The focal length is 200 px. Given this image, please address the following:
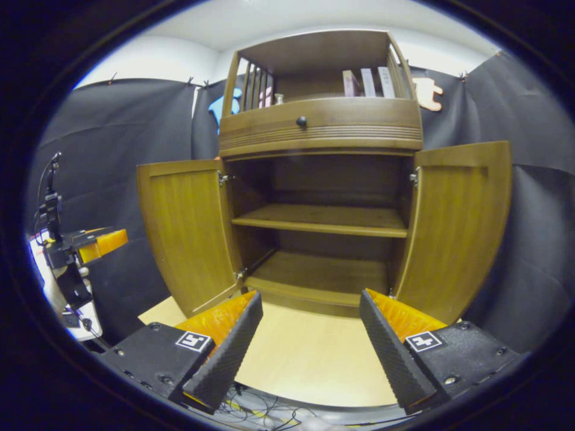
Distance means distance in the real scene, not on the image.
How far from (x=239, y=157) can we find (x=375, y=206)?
0.602m

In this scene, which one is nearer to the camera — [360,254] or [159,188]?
[159,188]

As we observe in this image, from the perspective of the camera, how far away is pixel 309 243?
0.941m

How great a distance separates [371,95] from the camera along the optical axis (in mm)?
516

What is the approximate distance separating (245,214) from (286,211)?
0.156 metres

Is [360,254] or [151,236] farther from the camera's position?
[360,254]

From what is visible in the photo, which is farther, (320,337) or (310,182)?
(310,182)

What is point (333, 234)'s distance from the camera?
883mm

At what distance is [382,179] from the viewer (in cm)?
73.5

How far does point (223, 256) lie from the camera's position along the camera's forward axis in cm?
63.0

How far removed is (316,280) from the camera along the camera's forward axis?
2.292 feet

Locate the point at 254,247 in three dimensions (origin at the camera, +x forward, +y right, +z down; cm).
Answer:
(80.7, -14.6, 15.6)

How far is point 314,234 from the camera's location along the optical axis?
0.921 meters

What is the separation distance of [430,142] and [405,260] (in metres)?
0.796

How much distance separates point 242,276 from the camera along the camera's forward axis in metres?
0.711

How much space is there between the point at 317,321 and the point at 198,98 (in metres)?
1.625

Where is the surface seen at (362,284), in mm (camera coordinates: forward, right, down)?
(641, 280, 297)

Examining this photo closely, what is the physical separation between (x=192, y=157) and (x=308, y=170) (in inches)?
31.83

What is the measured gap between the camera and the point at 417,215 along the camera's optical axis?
363 mm

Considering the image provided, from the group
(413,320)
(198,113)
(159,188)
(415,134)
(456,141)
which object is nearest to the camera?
(413,320)

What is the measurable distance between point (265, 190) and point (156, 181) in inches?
20.51

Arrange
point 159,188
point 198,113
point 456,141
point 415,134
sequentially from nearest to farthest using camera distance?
point 415,134 → point 159,188 → point 456,141 → point 198,113

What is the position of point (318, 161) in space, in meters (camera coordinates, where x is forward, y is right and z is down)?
(0.822, 0.135, -0.278)
